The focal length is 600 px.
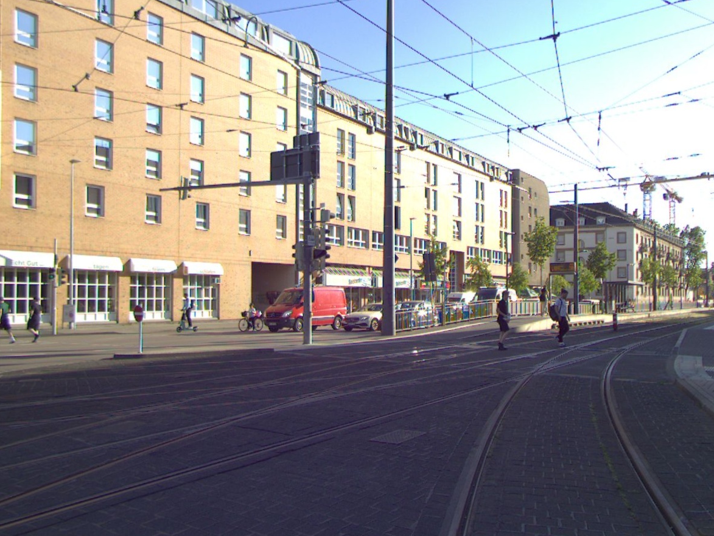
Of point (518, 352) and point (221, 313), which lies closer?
point (518, 352)

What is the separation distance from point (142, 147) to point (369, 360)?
94.6 ft

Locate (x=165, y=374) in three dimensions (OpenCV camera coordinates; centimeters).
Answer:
(-377, 201, 1188)

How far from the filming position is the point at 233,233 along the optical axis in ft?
144

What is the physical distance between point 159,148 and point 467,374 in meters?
32.2

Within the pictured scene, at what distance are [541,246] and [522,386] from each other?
89.4 ft

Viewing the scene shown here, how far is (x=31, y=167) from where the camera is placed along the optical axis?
3251cm

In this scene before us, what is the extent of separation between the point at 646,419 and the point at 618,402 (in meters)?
1.29

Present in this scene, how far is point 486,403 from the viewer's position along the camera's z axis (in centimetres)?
883

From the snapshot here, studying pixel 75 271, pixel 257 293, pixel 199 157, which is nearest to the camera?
pixel 75 271

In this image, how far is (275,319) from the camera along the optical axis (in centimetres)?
3054

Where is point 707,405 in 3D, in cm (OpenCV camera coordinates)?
(475, 179, 794)

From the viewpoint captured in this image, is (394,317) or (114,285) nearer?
(394,317)

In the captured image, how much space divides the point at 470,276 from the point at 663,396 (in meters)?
54.4

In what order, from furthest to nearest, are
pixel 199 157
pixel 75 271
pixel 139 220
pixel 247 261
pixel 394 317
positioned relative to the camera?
1. pixel 247 261
2. pixel 199 157
3. pixel 139 220
4. pixel 75 271
5. pixel 394 317

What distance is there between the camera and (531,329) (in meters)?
28.0

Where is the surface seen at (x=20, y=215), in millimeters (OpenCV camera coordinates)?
(-17589, -2638, 31947)

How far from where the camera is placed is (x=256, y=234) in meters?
45.6

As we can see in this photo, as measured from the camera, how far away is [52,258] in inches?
1161

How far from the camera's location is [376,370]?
12.7 m

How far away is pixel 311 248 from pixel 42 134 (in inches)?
834

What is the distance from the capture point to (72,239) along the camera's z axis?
3422 cm
